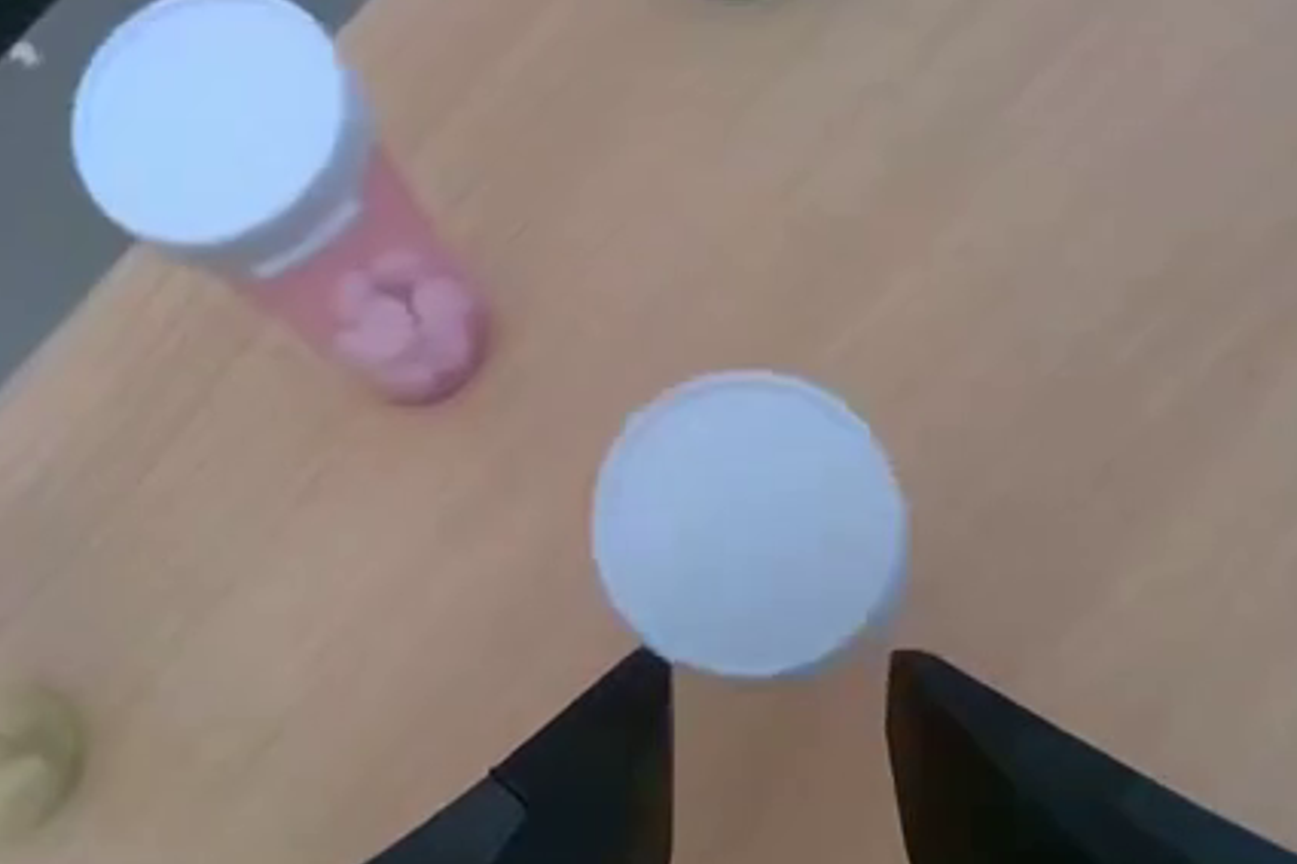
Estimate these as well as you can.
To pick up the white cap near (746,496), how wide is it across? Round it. It measures about 3 cm.
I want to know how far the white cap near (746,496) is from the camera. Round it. The camera is 9 cm from the white cap near (746,496).
